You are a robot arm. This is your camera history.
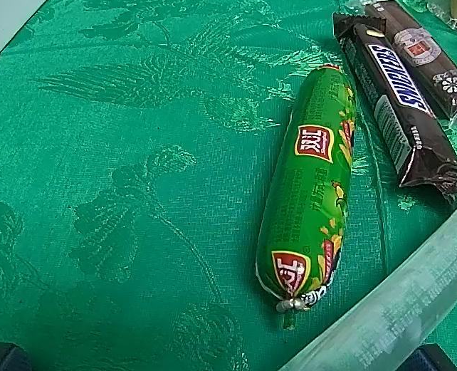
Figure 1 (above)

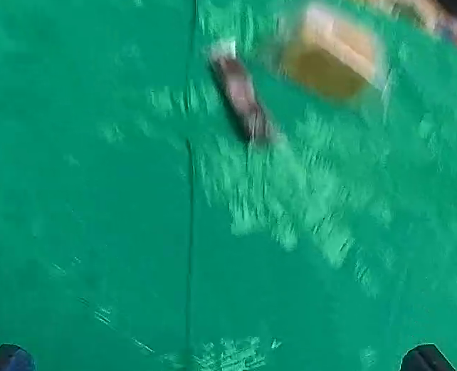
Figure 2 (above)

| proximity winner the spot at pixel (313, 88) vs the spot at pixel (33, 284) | The spot at pixel (33, 284). |
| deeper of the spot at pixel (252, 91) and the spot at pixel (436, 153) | The spot at pixel (436, 153). |
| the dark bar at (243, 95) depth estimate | 30.4 centimetres. |
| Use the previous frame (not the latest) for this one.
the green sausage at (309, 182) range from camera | 12.7 centimetres. |
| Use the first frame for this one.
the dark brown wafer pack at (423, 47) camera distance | 19.2 centimetres. |
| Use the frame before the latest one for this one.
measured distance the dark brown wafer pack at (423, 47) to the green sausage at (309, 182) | 11.8 centimetres. |
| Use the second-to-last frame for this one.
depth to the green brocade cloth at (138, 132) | 16.6 centimetres. |
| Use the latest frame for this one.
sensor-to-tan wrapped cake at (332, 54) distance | 33.3 centimetres. |
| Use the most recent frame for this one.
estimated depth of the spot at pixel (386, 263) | 26.4 centimetres. |
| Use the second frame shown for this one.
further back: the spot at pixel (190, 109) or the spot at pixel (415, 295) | The spot at pixel (190, 109). |
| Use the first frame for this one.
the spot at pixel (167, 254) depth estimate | 13.1 centimetres. |
